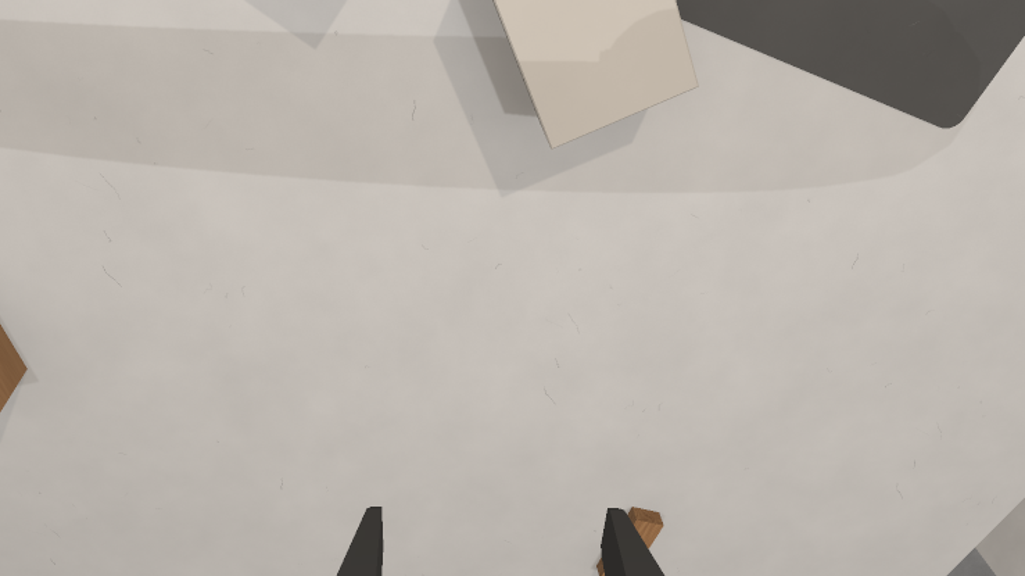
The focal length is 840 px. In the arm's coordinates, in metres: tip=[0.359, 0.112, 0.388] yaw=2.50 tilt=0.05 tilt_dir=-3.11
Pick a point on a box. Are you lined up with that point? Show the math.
Box: at (597, 60)
Spot straight below the gripper: (426, 14)
Error right in the image ~ 0.077 m
Error up in the image ~ -0.009 m
Image right, in the arm's axes = (cos(yaw), sin(yaw)) = (cos(2.50), sin(2.50)) = (-0.801, 0.598)
Image up, in the arm's axes = (-sin(yaw), cos(yaw)) = (-0.598, -0.801)
Move = error right * image right + error up * image up = 0.077 * (-0.801, 0.598) + (-0.009) * (-0.598, -0.801) = (-0.056, 0.053) m
Goal = tip + move = (0.359, 0.112) + (-0.056, 0.053) = (0.303, 0.165) m
Length of the move = sqrt((-0.056)**2 + 0.053**2) = 0.077 m
Lined up (within 0.02 m)? 0.077 >= 0.02, so no
